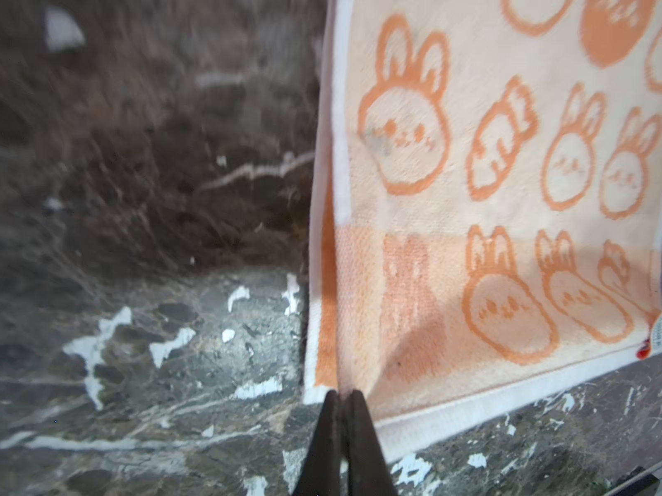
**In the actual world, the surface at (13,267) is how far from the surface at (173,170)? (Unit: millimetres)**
62 mm

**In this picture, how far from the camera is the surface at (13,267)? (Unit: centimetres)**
10.3 cm

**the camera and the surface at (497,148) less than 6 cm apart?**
No

